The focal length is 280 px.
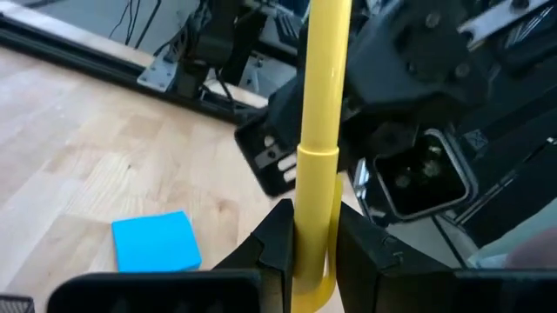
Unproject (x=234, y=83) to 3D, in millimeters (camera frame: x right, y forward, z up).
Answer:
(-175, 1069, 287)

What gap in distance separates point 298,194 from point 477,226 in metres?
2.615

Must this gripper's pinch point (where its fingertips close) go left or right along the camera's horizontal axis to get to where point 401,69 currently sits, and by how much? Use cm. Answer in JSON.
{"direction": "right", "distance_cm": 3.8}

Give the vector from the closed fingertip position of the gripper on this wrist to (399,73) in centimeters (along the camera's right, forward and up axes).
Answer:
(3.7, 0.1, 5.3)

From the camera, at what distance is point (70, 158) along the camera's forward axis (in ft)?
1.123

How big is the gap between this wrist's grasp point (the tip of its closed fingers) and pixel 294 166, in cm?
8.7

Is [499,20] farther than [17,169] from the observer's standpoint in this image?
No

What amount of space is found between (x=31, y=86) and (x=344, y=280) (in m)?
0.526

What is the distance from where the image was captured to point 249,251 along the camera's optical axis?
6.5cm

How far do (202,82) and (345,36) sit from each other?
0.498 m

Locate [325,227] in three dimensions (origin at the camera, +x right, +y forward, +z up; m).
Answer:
(0.014, 0.086, -0.021)

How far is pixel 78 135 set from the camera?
37.7 cm

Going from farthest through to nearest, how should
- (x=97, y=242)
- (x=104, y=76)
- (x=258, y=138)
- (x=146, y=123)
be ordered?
(x=104, y=76) → (x=146, y=123) → (x=97, y=242) → (x=258, y=138)

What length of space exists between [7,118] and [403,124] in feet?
1.490

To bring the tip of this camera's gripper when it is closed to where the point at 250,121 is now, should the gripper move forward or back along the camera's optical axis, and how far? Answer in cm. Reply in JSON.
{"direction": "forward", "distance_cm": 9.0}

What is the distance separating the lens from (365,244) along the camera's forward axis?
6.8cm

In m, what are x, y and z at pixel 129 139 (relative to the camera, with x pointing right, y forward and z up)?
(-0.221, 0.410, 0.029)

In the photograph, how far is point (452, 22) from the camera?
0.114 meters

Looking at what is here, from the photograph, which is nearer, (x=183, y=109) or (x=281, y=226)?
(x=281, y=226)

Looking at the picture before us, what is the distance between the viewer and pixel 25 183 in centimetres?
29.5

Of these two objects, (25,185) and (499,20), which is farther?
(25,185)

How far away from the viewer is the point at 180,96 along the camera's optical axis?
524mm

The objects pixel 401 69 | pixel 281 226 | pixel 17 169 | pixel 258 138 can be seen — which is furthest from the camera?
pixel 17 169

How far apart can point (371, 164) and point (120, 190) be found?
29.8 centimetres

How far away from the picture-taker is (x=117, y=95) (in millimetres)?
480

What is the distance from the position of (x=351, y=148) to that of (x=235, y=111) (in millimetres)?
423

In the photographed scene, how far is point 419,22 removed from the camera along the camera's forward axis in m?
0.117
